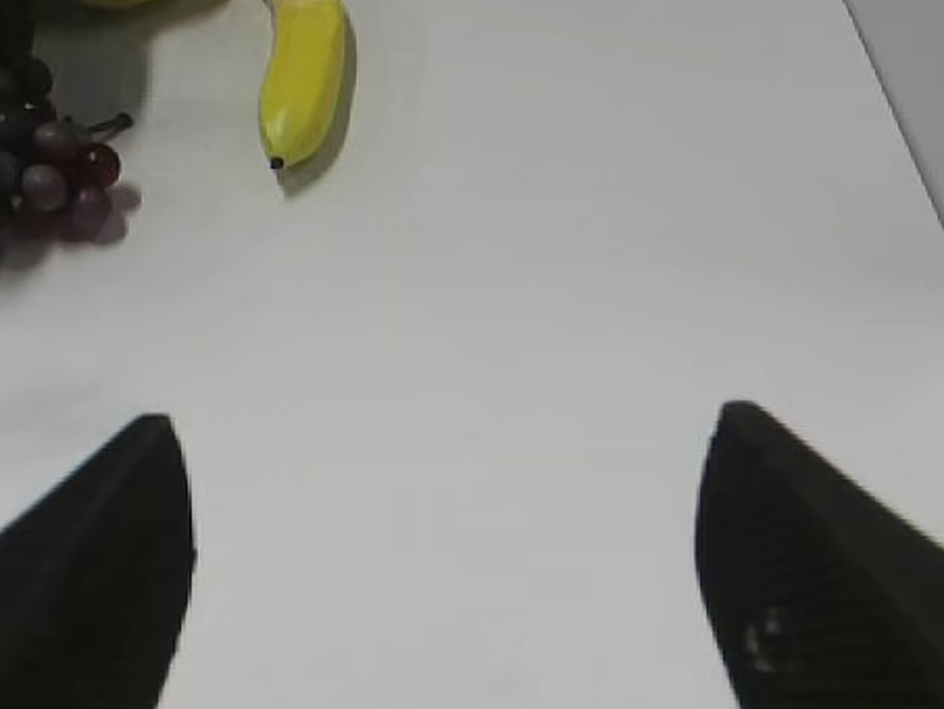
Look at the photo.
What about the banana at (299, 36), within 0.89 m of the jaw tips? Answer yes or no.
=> Yes
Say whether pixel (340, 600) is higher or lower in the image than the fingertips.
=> Lower
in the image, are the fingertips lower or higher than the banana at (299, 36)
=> Lower
